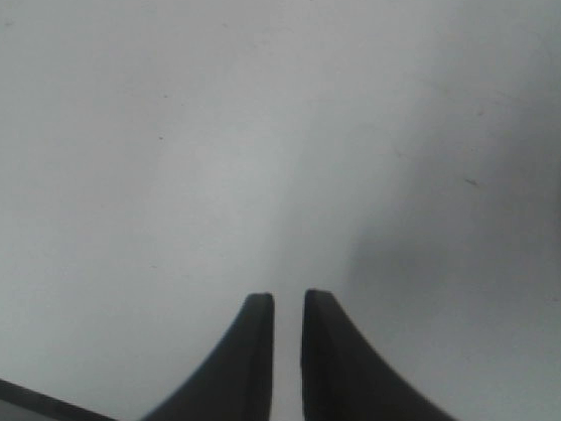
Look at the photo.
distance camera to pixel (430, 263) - 194 mm
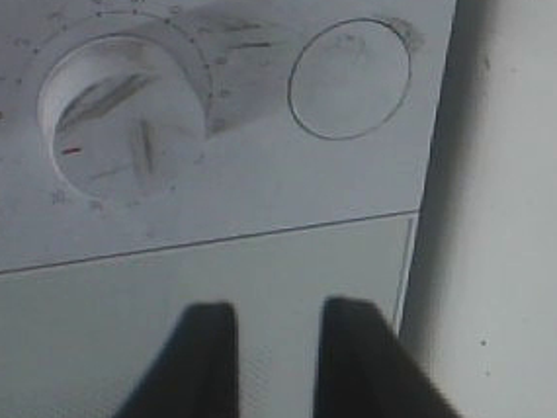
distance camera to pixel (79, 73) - 217 mm
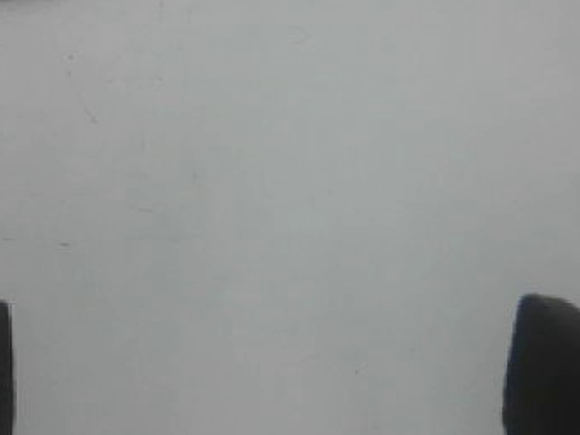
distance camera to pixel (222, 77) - 484 mm
